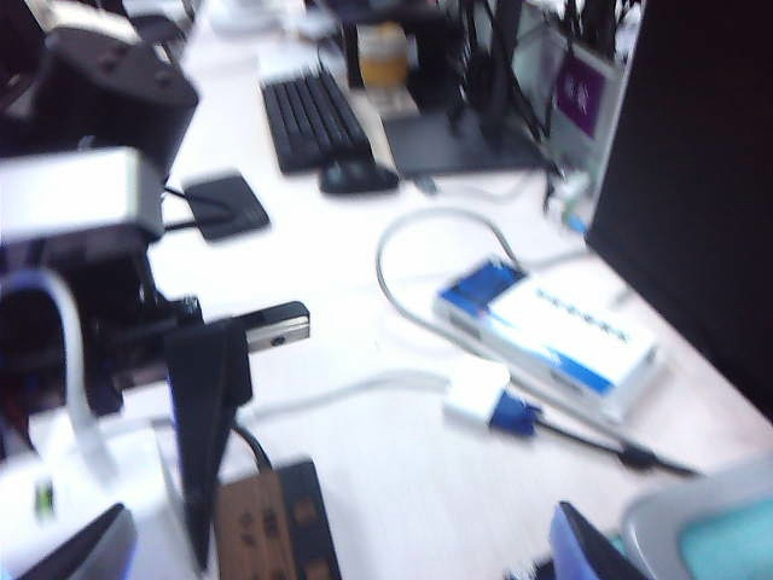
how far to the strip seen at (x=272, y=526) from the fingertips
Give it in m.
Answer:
0.289
